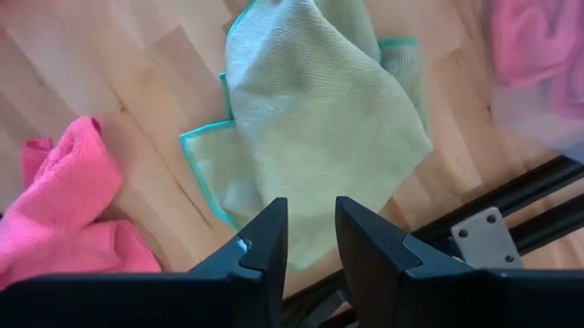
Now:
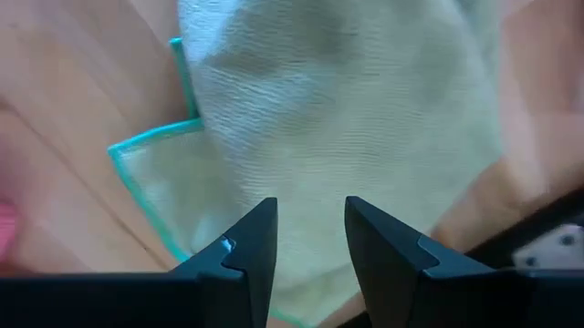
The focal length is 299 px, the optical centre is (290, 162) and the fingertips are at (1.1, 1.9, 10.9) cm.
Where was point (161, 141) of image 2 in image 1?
[210, 133]
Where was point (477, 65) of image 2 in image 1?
[401, 93]
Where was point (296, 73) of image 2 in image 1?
[284, 95]
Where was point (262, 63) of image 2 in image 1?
[266, 89]
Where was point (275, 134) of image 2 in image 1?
[276, 131]
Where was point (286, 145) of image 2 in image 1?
[281, 136]
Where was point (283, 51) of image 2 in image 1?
[277, 84]
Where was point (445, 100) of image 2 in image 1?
[379, 114]
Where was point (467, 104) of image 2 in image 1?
[396, 117]
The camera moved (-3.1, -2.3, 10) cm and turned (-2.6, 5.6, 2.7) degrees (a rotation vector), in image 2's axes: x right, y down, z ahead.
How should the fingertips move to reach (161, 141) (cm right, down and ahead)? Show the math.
Same point in image 1: (210, 133)
Lens distortion: small
With the camera's turn undone = (210, 133) rotated by (2.6, -5.6, -2.7) degrees = (176, 123)
Disparity in y = 123 − 141 = -18 px
Pixels from centre = 123 − 162 = -39 px
Depth = (focal length × move down − pixels from centre × move ahead) / disparity = (299 × (-2.3) − (-39) × 10) / (-18) = (-687.7 − (-390)) / (-18) = -297.7 / (-18) = 16.5 cm
Right of the camera = (x − centre x) × depth / focal length = (161 − 290) × 16.5 / 299 = -7.1 cm
Down from the camera = (y − centre y) × depth / focal length = (141 − 162) × 16.5 / 299 = -1.2 cm
From the fingertips = (right, down, depth) − fingertips = (-7.1, -1.2, 16.5) − (1.1, 1.9, 10.9) = (-8.2, -3.1, 5.6) cm
Between the fingers? no
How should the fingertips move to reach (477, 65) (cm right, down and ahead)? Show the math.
Same point in image 1: (401, 93)
Lens distortion: small
With the camera's turn undone = (401, 93) rotated by (2.6, -5.6, -2.7) degrees = (366, 76)
Disparity in x = 366 − 477 = -111 px
Pixels from centre = 366 − 290 = 76 px
Depth = (focal length × move right − pixels from centre × move ahead) / disparity = (299 × (-3.1) − 76 × 10) / (-111) = (-926.9 − 760) / (-111) = -1686.9 / (-111) = 15.2 cm
Right of the camera = (x − centre x) × depth / focal length = (477 − 290) × 15.2 / 299 = 9.5 cm
Down from the camera = (y − centre y) × depth / focal length = (65 − 162) × 15.2 / 299 = -4.9 cm
From the fingertips = (right, down, depth) − fingertips = (9.5, -4.9, 15.2) − (1.1, 1.9, 10.9) = (8.4, -6.8, 4.3) cm
Between the fingers? no
